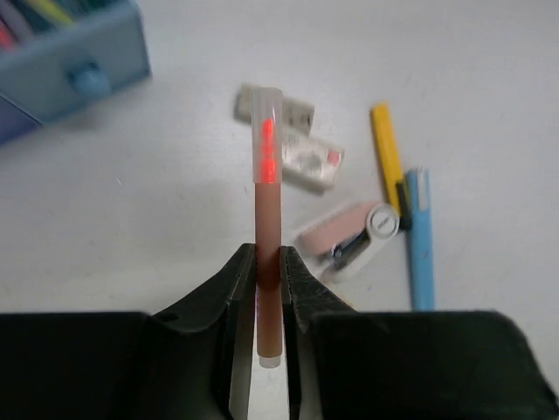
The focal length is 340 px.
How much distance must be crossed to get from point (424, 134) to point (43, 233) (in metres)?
0.287

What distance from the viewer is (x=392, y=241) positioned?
10.71 inches

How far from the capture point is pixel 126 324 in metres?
0.034

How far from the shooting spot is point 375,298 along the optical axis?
266mm

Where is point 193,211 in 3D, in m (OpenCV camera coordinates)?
(-0.059, -0.002, 0.229)

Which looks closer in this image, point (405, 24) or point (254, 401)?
point (254, 401)

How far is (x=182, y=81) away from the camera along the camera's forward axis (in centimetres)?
23.0

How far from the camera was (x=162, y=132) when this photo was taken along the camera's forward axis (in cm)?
22.6

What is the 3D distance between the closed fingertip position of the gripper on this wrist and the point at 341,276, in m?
0.098

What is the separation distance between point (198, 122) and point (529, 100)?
308mm

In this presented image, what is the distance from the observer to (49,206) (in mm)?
205

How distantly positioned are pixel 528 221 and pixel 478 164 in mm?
77

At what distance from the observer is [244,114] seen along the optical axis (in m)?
0.235

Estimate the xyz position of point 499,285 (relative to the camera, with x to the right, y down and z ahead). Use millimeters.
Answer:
(193, 63, 301)

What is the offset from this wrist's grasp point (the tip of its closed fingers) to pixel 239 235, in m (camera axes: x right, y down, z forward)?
(-0.023, -0.002, 0.088)

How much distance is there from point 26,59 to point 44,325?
0.159 metres

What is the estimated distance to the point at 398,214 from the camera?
0.264 metres

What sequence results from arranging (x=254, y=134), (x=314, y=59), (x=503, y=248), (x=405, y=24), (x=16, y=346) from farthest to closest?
(x=503, y=248), (x=405, y=24), (x=314, y=59), (x=254, y=134), (x=16, y=346)

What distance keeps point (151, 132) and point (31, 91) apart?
0.069 meters

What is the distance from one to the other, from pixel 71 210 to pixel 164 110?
0.086 meters

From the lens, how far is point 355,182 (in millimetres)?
264

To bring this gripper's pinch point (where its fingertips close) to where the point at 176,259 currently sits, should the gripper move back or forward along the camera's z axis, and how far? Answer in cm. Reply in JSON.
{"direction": "forward", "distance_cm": 7.6}

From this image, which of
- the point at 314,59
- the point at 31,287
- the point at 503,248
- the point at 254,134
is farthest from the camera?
the point at 503,248

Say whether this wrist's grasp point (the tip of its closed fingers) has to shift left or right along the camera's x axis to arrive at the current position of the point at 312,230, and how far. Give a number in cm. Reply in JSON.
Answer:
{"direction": "right", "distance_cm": 2.7}

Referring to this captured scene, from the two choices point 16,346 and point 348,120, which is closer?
point 16,346

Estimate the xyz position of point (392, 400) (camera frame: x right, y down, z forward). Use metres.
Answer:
(0.009, 0.016, 0.029)

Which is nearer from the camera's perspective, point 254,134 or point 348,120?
point 254,134
